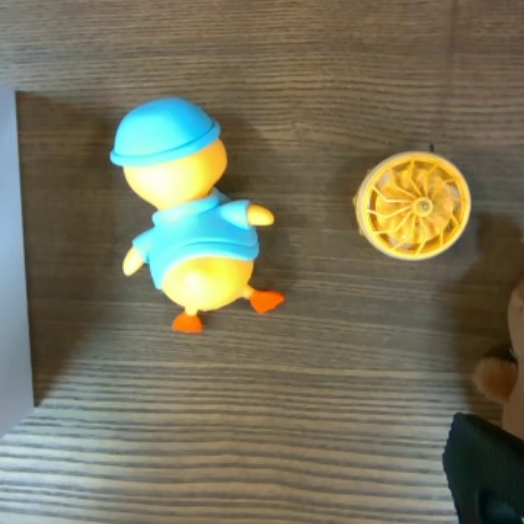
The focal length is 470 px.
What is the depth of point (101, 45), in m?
0.26
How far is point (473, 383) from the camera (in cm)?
25.3
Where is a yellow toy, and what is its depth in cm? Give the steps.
Location: (198, 248)
Endpoints: (179, 100), (206, 309)
Span in pixels = sqrt((206 - 179)**2 + (309 - 100)**2) = 211 px
Real span ~ 9.8 cm
Depth = focal length * real span / span in pixels = 470 * 9.8 / 211 = 21.8 cm
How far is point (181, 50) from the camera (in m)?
0.25
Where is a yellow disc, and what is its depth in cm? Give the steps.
Location: (412, 197)
Endpoints: (373, 245), (453, 164)
Span in pixels = sqrt((453 - 373)**2 + (245 - 164)**2) = 114 px
Real span ~ 5.2 cm
Depth = focal length * real span / span in pixels = 470 * 5.2 / 114 = 21.4 cm
